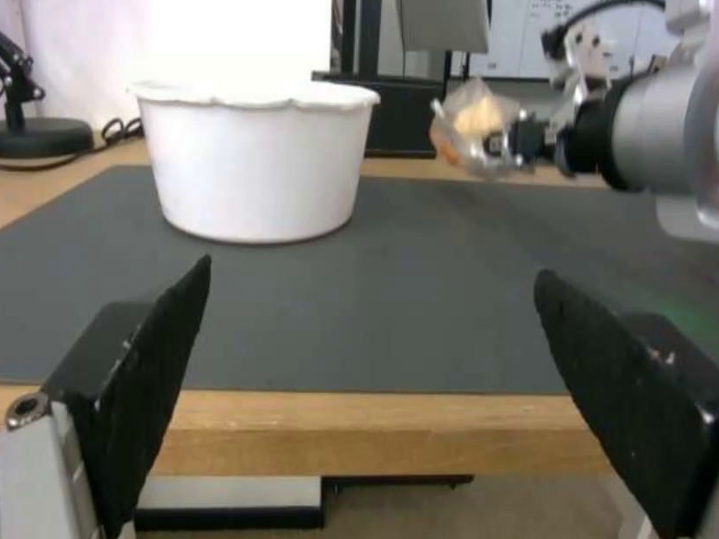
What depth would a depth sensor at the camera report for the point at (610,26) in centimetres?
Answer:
Its depth is about 280.0 cm.
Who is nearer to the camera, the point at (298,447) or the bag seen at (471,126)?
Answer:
the point at (298,447)
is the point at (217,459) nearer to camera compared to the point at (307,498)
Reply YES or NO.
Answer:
YES
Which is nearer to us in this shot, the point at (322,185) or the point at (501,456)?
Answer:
Looks like the point at (501,456).
